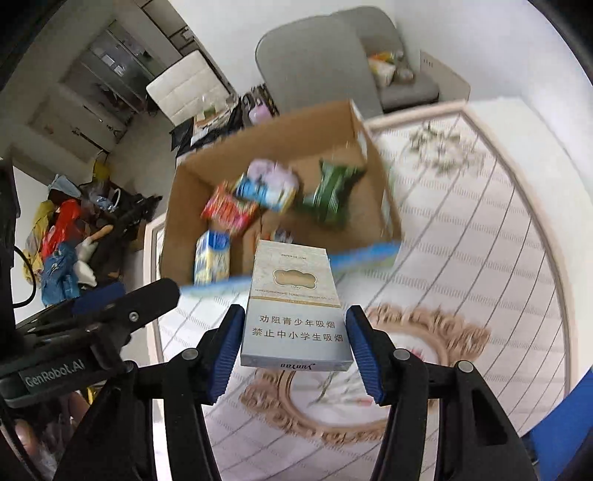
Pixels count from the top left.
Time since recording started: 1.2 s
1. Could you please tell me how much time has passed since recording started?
1.2 s
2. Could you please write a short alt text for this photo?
A black and blue gripper holds a small white box above a table with an open cardboard box of packaged items on it.
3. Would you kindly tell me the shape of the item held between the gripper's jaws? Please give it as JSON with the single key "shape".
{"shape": "rectangular box"}
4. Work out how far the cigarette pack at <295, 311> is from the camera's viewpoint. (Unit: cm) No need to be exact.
In camera coordinates, the cigarette pack at <295, 311> has a depth of 12 centimetres.
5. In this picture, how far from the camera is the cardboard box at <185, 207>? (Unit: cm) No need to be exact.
Relative to the camera, the cardboard box at <185, 207> sits at a depth of 39 centimetres.
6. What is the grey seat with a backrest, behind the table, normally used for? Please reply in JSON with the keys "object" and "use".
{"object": "chair", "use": "sitting on"}
